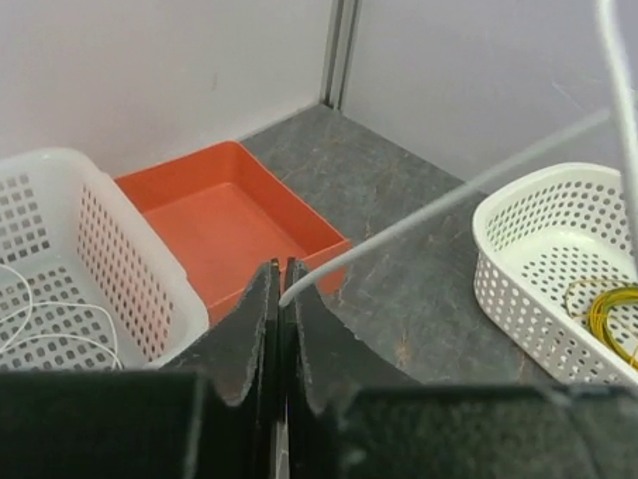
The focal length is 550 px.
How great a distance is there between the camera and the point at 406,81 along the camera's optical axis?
2.431ft

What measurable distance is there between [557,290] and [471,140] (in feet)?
0.774

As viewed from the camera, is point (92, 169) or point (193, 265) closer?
point (92, 169)

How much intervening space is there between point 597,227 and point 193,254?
1.438 ft

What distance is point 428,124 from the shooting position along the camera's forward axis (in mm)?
748

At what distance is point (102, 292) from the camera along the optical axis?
1.584ft

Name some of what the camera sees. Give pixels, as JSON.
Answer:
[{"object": "white cable", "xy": [444, 203]}]

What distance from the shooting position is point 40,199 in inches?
19.07

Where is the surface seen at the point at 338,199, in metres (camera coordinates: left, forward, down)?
(-0.022, 0.643, -0.047)

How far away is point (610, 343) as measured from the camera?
1.714ft

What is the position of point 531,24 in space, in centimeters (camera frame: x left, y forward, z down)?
(-23.2, 60.0, -23.5)

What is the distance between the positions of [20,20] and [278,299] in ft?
1.475

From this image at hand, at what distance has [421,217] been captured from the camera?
0.616 meters

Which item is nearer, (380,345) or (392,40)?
(380,345)

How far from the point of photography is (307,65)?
2.500 feet

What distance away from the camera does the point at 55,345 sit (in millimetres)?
451

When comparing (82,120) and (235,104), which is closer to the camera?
(82,120)

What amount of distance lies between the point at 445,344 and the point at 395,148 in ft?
1.009
